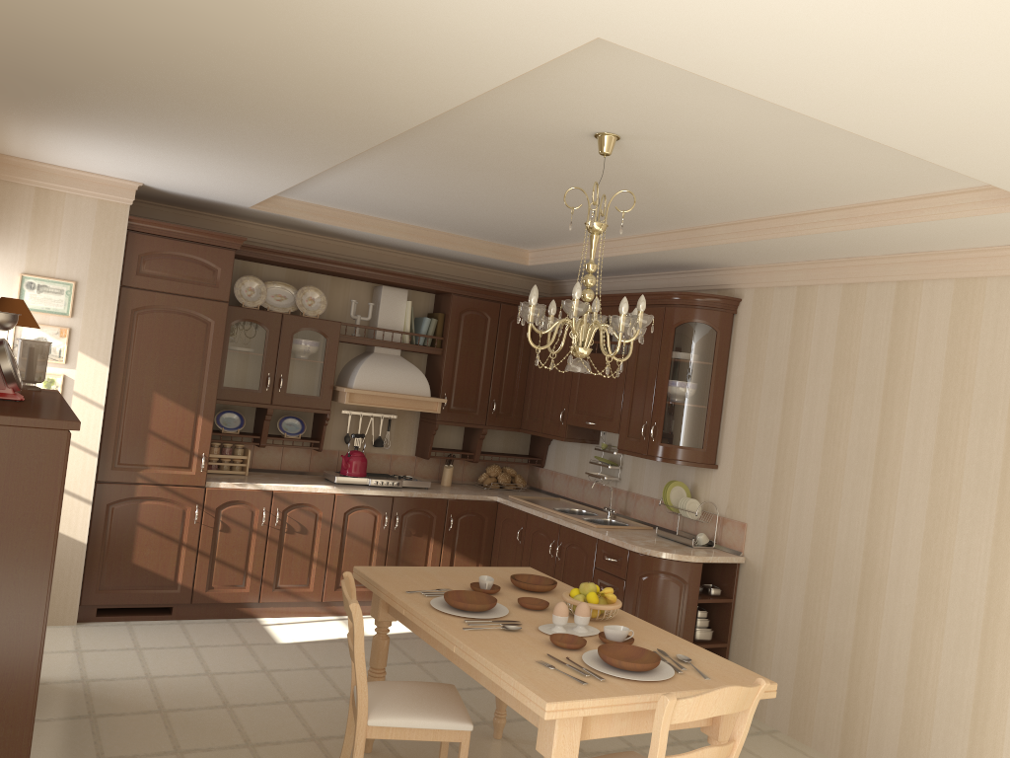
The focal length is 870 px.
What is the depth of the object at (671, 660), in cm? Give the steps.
Edge pixels: (656, 649), (682, 670)
Actual span: about 11.2 cm
Span in pixels = sqrt((682 - 656)^2 + (670 - 649)^2) = 33 px
Depth = focal length * actual span / span in pixels = 870 * 11.2 / 33 = 295.3 cm
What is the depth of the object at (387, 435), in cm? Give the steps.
Edge pixels: (388, 418), (387, 448)
Actual span: about 22.1 cm
Span in pixels = sqrt((388 - 387)^2 + (448 - 418)^2) = 30 px
Depth = focal length * actual span / span in pixels = 870 * 22.1 / 30 = 640.9 cm
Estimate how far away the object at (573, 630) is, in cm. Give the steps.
Edge pixels: (538, 628), (599, 632)
Actual span: about 22.3 cm
Span in pixels = sqrt((599 - 538)^2 + (632 - 628)^2) = 61 px
Depth = focal length * actual span / span in pixels = 870 * 22.3 / 61 = 318.0 cm
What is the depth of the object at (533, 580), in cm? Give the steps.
Edge pixels: (510, 577), (556, 581)
Actual span: about 19.7 cm
Span in pixels = sqrt((556 - 510)^2 + (581 - 577)^2) = 46 px
Depth = focal length * actual span / span in pixels = 870 * 19.7 / 46 = 372.6 cm
